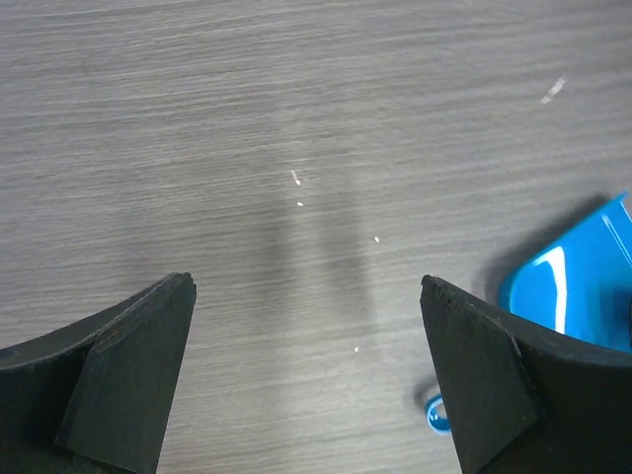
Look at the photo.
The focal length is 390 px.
- greater camera distance (the surface at (229, 265), the surface at (59, 343)): surface at (229, 265)
- the surface at (402, 342)–the surface at (400, 299) distance (millimetres): 28
- the surface at (345, 361) depth estimate (millimetres): 251
- camera-to-surface at (615, 98) distance (millimetres): 265
